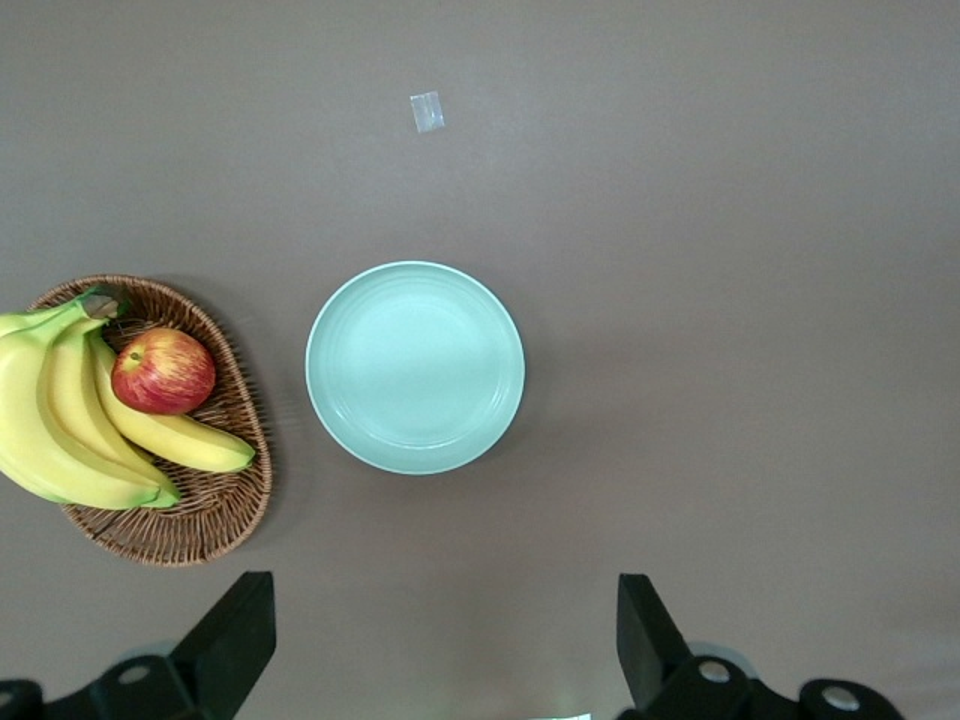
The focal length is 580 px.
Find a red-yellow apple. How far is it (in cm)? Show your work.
Pixel: (165, 374)
Edge pixels: (163, 327), (163, 413)
Size in the image = 413 - 327 = 86 px
Actual size ≈ 7.2 cm
Distance from the camera = focal length · actual size / size in the image = 580 · 7.2 / 86 = 48.6 cm
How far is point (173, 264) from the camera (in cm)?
52.3
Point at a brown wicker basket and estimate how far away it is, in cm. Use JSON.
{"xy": [221, 506], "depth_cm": 56.4}
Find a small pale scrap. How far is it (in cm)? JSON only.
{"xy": [428, 113], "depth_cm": 50.1}
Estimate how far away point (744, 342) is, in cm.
55.3
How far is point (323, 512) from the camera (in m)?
0.581
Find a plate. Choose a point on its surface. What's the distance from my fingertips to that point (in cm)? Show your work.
Where the fingertips would meet: pixel (448, 586), depth ≈ 16.4 cm
Plate: pixel (414, 351), depth ≈ 54.2 cm
Forward = object depth - fingertip depth = 54.2 - 16.4 = 37.8 cm
Right of the fingertips ≈ -5.5 cm
Down from the fingertips ≈ -7.6 cm
Total distance = √(forward² + right² + down²) = √(37.8² + (-5.5)² + (-7.6)²) = 38.9 cm
